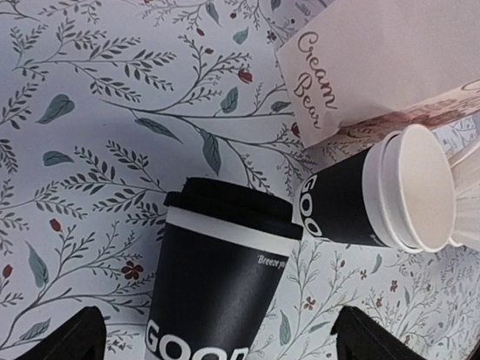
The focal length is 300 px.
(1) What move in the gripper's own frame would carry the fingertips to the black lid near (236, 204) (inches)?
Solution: right by 0.3, up by 0.3 and forward by 2.7
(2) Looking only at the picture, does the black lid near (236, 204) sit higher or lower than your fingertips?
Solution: higher
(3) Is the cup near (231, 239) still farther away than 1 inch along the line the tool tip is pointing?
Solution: yes
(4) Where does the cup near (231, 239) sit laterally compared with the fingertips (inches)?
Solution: right by 0.2
